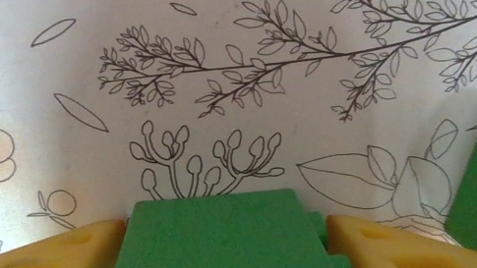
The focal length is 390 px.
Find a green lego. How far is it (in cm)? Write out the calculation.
Position in the image: (223, 257)
Endpoints: (118, 257), (344, 257)
Span in pixels = 344 - 118 = 226 px
Real span ≈ 4.4 cm
Distance from the camera = focal length × real span / span in pixels = 390 × 4.4 / 226 = 7.6 cm
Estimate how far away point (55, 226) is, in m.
0.092
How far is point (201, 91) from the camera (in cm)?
8.7
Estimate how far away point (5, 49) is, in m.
0.082
